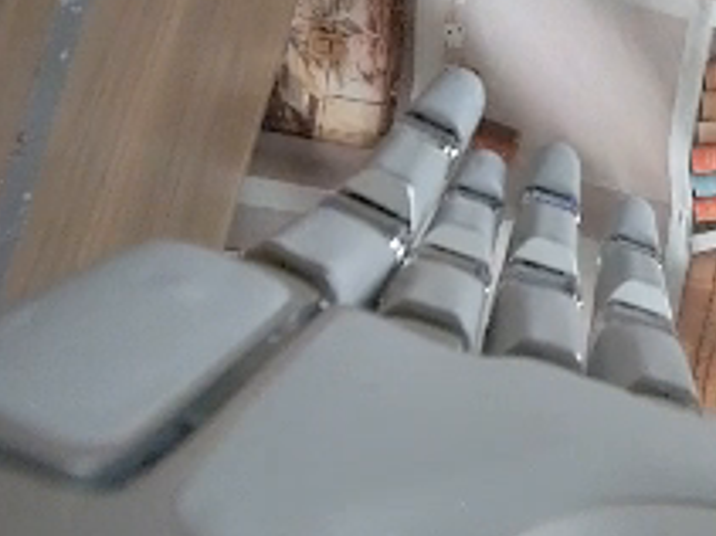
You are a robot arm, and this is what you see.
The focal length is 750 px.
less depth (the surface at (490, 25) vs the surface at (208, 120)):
surface at (208, 120)
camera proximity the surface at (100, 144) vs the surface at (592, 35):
surface at (100, 144)
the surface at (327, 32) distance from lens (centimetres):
54.4
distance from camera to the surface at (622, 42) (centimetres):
51.2
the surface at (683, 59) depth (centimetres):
50.6
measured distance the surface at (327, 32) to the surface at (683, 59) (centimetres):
25.1
